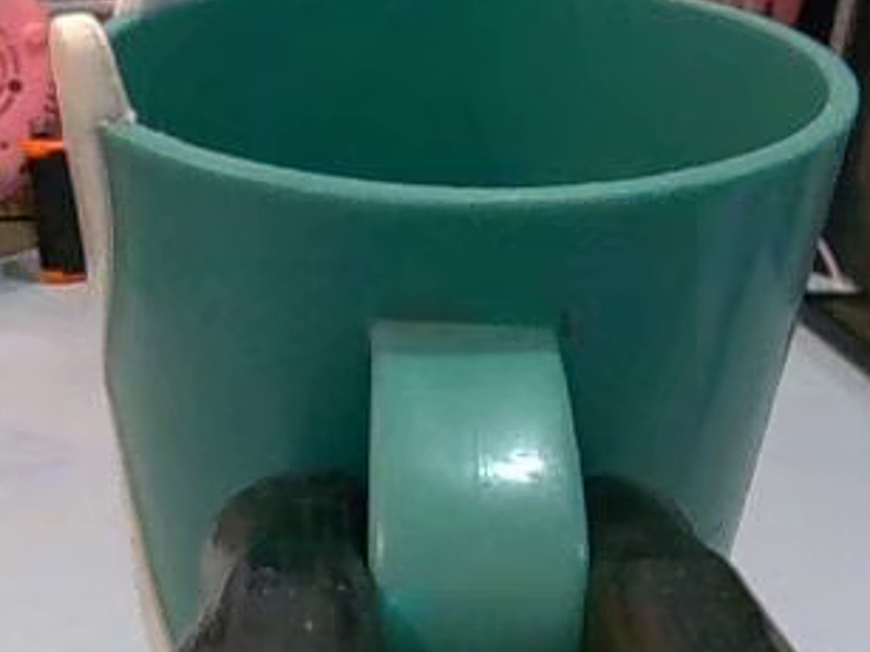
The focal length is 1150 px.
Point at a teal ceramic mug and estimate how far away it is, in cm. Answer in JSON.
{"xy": [463, 233], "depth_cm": 8.4}
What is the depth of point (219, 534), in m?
0.085
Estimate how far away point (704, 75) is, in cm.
14.1
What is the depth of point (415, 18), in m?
0.156
